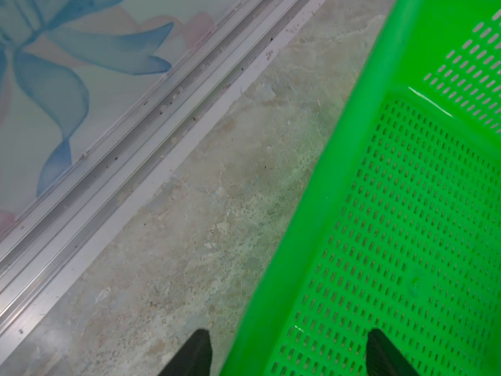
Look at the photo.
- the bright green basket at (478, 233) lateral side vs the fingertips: right
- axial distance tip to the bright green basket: 132mm
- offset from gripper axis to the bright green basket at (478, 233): 171mm right, then 51mm down
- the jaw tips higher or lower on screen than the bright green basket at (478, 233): lower
